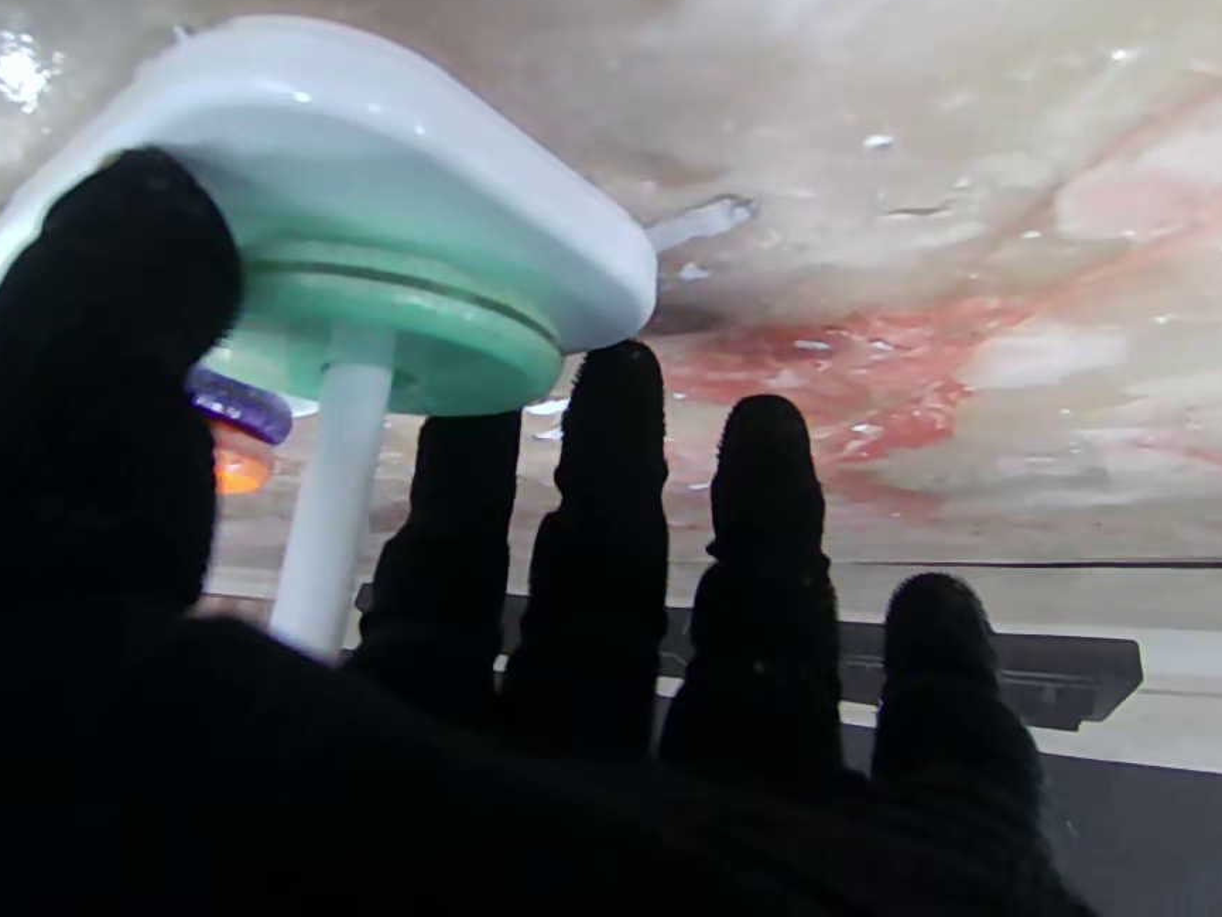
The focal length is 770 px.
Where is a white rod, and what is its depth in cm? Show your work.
Pixel: (310, 618)
Edges: (302, 485), (369, 500)
Apparent size = √((369 − 302)² + (500 − 485)²) = 69 px
True size ≈ 1.1 cm
Depth = focal length × true size / apparent size = 770 × 1.1 / 69 = 12.3 cm
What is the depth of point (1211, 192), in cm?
11.0
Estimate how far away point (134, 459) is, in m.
0.066
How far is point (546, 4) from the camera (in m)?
0.084
